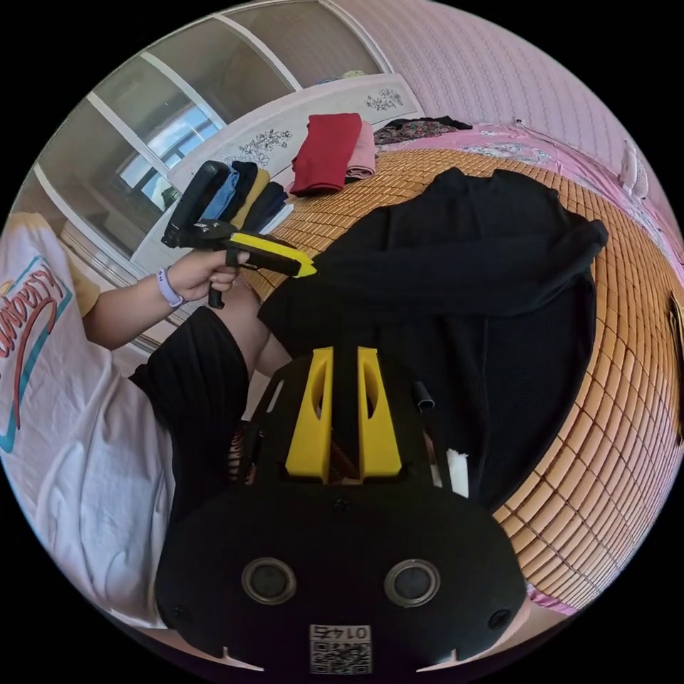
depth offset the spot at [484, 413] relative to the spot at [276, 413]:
6.5 centimetres
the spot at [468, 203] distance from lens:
24.7 centimetres
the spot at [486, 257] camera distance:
19.0 centimetres
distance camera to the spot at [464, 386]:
15.8 centimetres
